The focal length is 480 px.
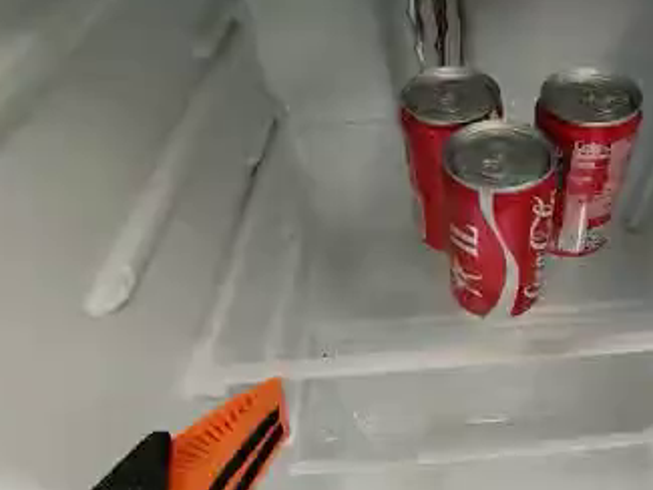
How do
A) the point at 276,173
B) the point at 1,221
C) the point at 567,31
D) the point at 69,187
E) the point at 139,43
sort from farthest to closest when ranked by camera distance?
1. the point at 276,173
2. the point at 567,31
3. the point at 139,43
4. the point at 69,187
5. the point at 1,221

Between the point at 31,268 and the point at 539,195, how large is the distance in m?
0.204

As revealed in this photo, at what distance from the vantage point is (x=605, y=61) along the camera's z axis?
1.248ft

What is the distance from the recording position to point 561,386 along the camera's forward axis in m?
0.522

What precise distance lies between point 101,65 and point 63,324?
0.121m

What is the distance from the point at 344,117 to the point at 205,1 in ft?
0.451

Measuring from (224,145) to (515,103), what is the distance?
0.246 meters

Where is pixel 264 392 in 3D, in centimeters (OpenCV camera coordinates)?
(-2.1, 5.2, 17.8)

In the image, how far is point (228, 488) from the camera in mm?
151

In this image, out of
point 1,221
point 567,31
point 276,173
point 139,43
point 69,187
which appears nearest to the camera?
point 1,221

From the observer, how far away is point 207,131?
34.8 cm

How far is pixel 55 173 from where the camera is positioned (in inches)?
9.17

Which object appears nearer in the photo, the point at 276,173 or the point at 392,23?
the point at 392,23

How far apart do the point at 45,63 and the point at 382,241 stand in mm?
361

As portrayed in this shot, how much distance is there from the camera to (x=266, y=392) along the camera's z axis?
180 mm

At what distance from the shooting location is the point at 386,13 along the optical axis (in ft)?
1.091

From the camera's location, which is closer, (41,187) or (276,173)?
(41,187)

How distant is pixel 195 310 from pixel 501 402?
394 mm

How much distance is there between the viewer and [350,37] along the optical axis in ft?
1.353

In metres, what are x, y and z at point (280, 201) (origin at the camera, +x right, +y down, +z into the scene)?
(-0.036, -0.037, 0.454)

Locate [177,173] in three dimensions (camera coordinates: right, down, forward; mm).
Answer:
(-78, -39, 306)

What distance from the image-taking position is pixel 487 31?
0.386m

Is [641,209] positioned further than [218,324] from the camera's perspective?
Yes
